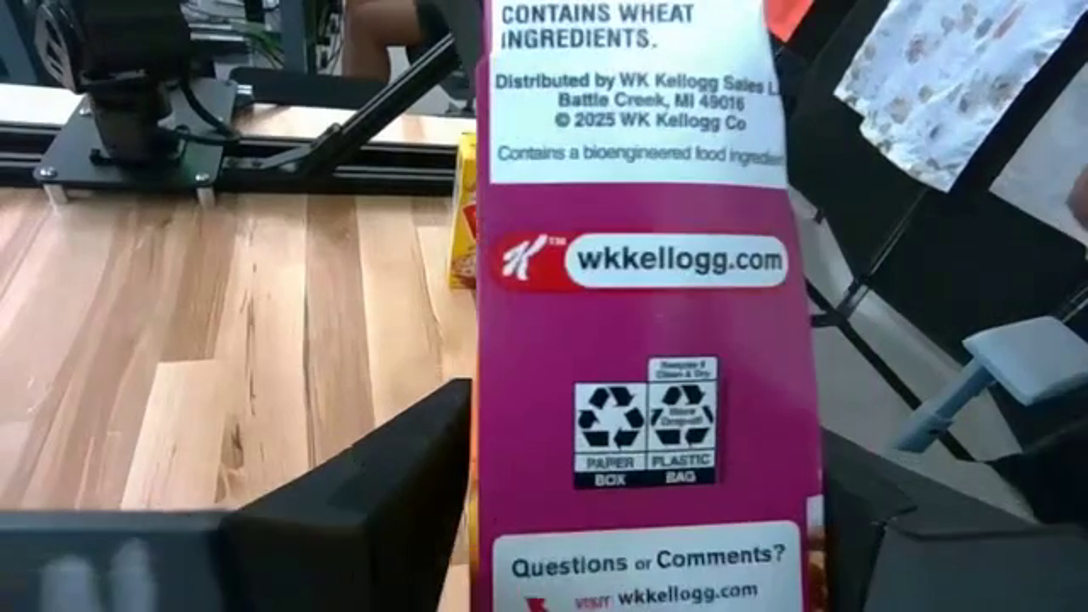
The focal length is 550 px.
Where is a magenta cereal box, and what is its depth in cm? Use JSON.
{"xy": [648, 502], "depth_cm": 6.7}
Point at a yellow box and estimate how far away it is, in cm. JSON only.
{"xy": [463, 245], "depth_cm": 44.5}
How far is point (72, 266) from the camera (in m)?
0.403
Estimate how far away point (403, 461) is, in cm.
6.9
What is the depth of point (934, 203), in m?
2.073
